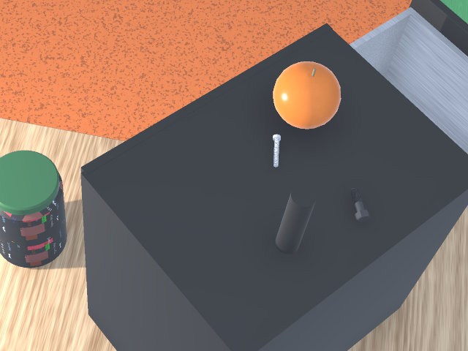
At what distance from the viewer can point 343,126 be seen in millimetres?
890

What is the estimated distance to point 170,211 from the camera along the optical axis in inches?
32.04

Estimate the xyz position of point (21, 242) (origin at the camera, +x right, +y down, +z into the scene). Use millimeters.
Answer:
(-254, 80, 1058)

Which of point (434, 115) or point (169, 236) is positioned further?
point (434, 115)

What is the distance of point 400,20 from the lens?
1034 millimetres

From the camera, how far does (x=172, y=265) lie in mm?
784

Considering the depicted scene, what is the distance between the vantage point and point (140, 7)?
7.821 ft

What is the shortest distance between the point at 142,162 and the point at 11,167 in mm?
255

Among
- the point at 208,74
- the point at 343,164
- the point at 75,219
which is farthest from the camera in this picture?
the point at 208,74

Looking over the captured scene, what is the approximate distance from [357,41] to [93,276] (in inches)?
15.62

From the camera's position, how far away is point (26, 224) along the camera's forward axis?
1022mm

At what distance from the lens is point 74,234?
1.154 m

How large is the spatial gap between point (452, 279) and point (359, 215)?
413 millimetres

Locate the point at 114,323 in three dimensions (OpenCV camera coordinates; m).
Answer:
(-0.137, 0.170, 1.016)

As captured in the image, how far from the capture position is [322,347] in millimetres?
963

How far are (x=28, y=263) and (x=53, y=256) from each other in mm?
32

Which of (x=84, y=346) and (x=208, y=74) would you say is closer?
(x=84, y=346)
